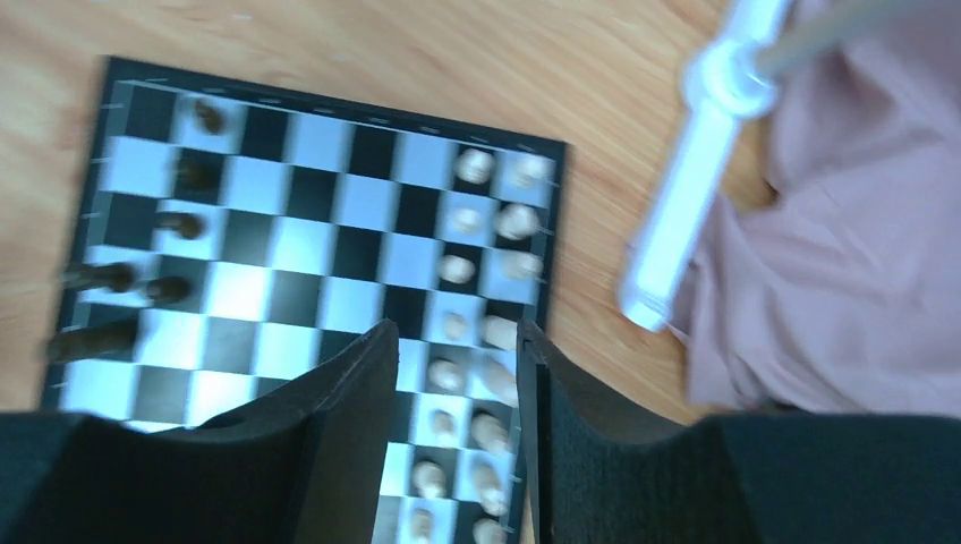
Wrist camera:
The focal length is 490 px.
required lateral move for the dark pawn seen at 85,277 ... Left
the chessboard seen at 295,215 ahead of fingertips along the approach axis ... 13 centimeters
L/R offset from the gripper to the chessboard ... Left 10 centimeters
